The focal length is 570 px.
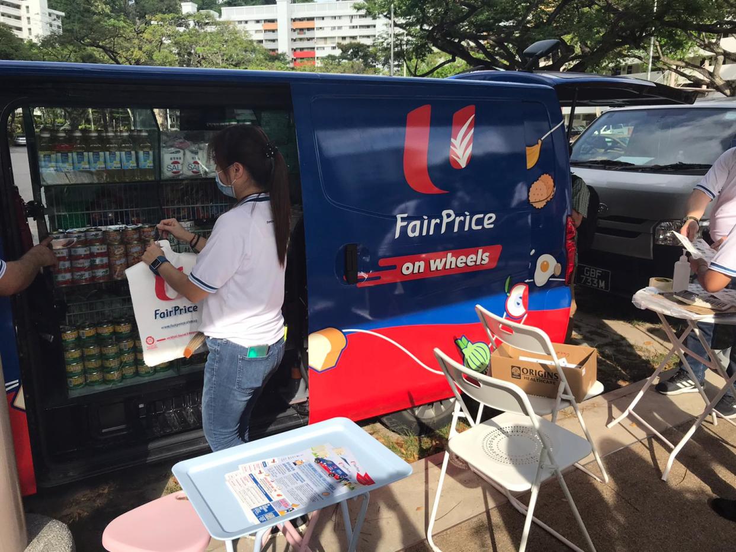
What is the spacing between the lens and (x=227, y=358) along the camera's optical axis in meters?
2.30

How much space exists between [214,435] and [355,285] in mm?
948

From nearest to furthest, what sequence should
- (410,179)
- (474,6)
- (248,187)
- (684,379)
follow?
(248,187)
(410,179)
(684,379)
(474,6)

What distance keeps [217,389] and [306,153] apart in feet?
3.64

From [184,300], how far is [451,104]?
1.69 m

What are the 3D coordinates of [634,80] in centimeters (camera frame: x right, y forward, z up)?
(181, 388, 132)

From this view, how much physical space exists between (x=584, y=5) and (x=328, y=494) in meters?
19.3

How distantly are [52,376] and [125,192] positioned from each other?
3.64 ft

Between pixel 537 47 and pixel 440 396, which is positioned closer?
pixel 440 396

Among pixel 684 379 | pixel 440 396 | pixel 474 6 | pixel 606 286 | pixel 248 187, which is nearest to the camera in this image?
pixel 248 187

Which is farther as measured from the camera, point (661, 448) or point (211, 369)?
point (661, 448)

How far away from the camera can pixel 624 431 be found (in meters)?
3.64

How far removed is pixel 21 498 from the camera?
1.79 metres

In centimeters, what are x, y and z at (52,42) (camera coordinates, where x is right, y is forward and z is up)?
(-2504, 4544, 1851)

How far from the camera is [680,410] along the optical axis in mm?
3922

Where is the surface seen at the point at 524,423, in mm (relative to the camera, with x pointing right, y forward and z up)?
(748, 2730, -702)

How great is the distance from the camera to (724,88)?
18.6 metres

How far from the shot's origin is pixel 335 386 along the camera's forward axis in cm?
292

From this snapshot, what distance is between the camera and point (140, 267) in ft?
8.66

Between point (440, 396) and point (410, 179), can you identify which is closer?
point (410, 179)

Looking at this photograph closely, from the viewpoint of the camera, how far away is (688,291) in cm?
309

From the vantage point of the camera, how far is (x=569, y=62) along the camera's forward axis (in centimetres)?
2020

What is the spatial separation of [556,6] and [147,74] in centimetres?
1948
